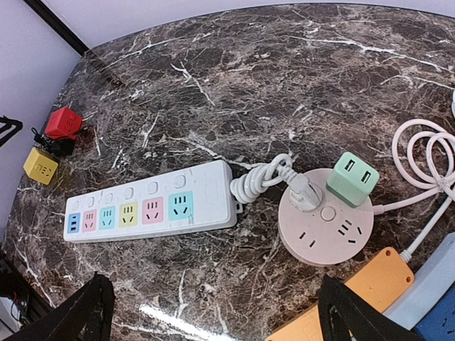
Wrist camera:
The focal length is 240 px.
What's the left-right separation from the fingertips to the round socket?
Right: 10.0 cm.
For the fingertips to meet the green charger, what sideways, vertical and forward/back shift is required?
Right: 11.1 cm / up: 0.1 cm / forward: 10.3 cm.
Left of the end effector or right of it, where's the white power strip at (187, 200)?
Left.
How far ahead of the fingertips is the round socket, measured along the gripper's pointing direction?
10.4 cm.
If the end effector travels 14 cm straight along where it's pointed, does it stop short of the white power strip at (187, 200)?
Yep.
